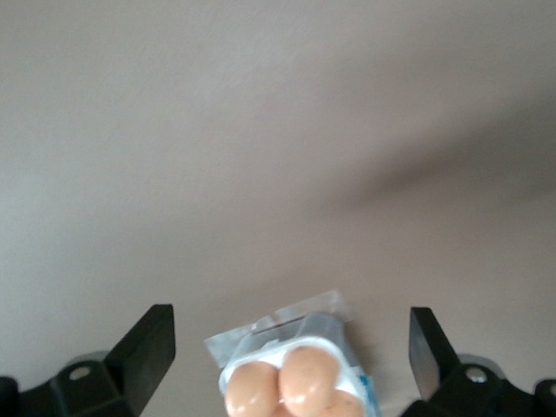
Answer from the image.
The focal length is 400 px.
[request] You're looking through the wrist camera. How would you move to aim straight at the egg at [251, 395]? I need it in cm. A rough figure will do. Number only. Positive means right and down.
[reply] [-4, 12]
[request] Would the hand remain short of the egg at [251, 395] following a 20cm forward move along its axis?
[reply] No
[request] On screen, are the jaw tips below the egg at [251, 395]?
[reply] No
